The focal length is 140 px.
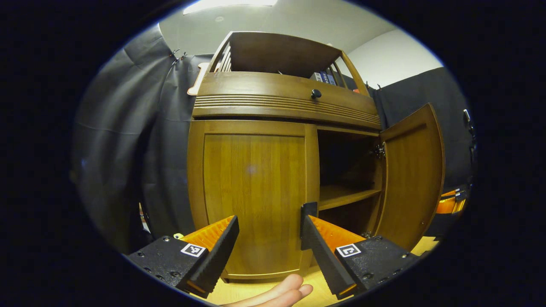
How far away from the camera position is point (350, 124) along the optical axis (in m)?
0.31

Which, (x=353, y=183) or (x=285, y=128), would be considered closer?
(x=285, y=128)

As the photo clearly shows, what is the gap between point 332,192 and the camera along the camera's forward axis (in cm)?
41.8

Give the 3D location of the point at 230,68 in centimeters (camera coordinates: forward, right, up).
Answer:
(59.9, -23.5, 55.9)

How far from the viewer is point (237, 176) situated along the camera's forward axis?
0.24 m

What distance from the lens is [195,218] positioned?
0.21 metres

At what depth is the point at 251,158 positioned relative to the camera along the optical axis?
25.0 centimetres

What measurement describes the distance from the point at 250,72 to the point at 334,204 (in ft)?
1.39

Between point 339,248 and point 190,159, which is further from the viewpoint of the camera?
point 190,159

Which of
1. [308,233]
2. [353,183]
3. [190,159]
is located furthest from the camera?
[353,183]

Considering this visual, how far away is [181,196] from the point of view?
53.0cm

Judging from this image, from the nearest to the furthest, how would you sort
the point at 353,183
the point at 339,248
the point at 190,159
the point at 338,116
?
the point at 339,248 < the point at 190,159 < the point at 338,116 < the point at 353,183

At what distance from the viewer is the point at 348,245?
0.216ft

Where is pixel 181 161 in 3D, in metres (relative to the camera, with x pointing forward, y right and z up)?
(0.551, -0.434, -0.031)

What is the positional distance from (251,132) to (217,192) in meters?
0.14

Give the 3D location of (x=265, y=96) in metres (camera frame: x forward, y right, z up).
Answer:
(0.266, -0.016, 0.143)

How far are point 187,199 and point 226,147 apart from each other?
0.52 m

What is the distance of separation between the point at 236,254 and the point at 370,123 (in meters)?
0.54

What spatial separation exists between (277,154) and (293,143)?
1.68 inches

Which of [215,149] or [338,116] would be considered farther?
[338,116]

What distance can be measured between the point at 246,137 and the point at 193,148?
10.6 centimetres

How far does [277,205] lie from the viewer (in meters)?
0.25

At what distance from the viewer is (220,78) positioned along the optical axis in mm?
254
